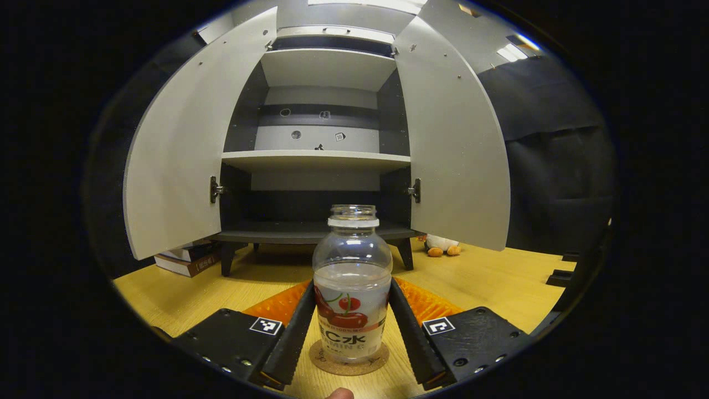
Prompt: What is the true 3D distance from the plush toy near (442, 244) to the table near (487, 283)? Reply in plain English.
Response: I'd say 22.8 cm.

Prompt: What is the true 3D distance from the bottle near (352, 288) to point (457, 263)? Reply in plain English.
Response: I'd say 47.3 cm.

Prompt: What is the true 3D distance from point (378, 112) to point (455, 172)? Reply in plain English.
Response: I'd say 51.8 cm.

